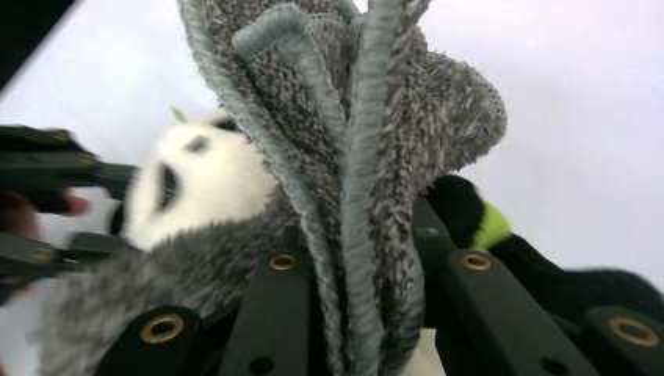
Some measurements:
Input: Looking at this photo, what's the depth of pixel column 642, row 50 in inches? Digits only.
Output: 8.1
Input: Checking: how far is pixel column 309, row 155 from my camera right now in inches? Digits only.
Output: 3.1
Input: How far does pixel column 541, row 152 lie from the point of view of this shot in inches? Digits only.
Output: 8.2
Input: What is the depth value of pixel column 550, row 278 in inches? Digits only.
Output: 3.8
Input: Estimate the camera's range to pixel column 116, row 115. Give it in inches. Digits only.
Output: 12.5
